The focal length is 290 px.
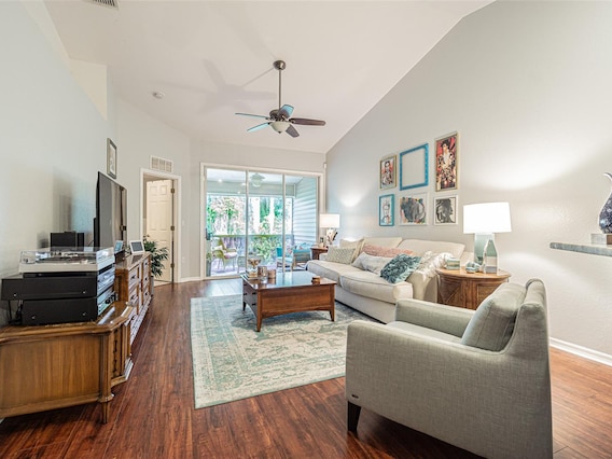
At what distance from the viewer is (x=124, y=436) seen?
1552 millimetres

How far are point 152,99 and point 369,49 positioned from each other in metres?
3.30

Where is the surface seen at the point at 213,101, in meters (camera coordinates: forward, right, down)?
(4.70, -1.44, -2.01)

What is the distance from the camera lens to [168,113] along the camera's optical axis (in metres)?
5.04

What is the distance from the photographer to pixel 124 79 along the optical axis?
4.09 m

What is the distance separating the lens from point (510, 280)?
3040 mm

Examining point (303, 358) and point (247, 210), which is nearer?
point (303, 358)

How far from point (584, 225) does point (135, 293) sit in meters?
4.06

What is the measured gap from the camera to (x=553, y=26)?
8.41ft

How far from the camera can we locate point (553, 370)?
7.13ft

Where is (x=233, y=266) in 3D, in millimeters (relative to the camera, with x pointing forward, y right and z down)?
(6470, -1564, 806)

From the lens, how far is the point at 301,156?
684 cm

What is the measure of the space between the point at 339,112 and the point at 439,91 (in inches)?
75.7

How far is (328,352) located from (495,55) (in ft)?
11.7

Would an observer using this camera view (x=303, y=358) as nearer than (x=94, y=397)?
No

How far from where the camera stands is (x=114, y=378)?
190cm

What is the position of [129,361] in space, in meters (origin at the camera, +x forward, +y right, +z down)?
(2.21, -1.28, 0.96)

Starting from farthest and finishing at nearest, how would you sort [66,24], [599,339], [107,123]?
[107,123] → [66,24] → [599,339]

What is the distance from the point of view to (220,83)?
13.9 ft

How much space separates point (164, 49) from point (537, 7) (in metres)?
3.93

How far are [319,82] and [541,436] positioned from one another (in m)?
4.48

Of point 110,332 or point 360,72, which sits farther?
point 360,72

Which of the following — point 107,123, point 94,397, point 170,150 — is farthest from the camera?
point 170,150
